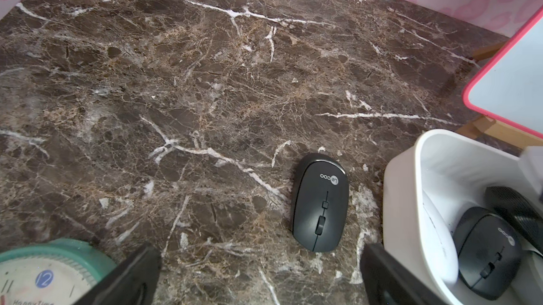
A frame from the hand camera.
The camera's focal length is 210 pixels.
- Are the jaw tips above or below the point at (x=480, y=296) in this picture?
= Above
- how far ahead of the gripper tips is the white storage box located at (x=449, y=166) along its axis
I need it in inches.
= 6.5
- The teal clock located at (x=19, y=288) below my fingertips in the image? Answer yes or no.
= Yes
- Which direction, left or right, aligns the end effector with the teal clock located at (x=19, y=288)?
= left
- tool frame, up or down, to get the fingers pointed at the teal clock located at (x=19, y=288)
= down
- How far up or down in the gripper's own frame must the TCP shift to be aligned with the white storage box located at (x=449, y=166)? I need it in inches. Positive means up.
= -2.8
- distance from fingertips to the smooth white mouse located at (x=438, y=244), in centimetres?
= 22.4
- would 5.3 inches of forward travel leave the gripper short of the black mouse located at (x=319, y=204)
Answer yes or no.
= No
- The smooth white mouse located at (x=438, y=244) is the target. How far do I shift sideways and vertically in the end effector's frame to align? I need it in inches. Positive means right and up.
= 7.1, -4.1
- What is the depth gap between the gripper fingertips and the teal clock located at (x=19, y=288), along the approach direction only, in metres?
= 0.023
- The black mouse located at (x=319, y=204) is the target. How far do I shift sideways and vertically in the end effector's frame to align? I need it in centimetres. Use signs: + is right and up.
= 5.9, -6.9
